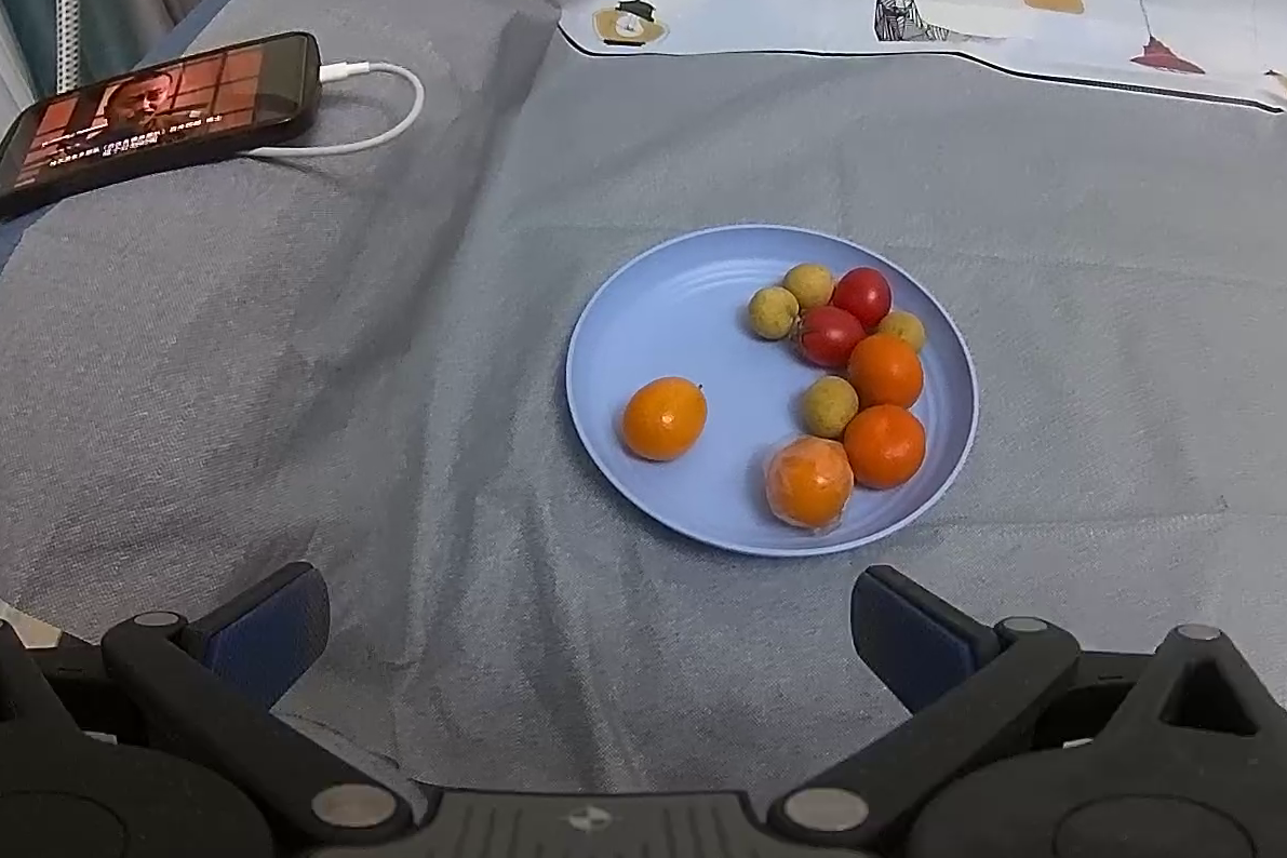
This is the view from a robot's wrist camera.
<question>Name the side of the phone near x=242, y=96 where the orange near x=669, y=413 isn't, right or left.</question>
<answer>Left.</answer>
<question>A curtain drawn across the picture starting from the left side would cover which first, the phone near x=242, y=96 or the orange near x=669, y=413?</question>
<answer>The phone.</answer>
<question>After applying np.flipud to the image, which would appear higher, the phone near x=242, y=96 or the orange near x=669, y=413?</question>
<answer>The orange.</answer>
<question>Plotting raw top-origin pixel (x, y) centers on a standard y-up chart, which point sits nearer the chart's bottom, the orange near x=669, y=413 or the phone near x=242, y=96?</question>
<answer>The phone.</answer>
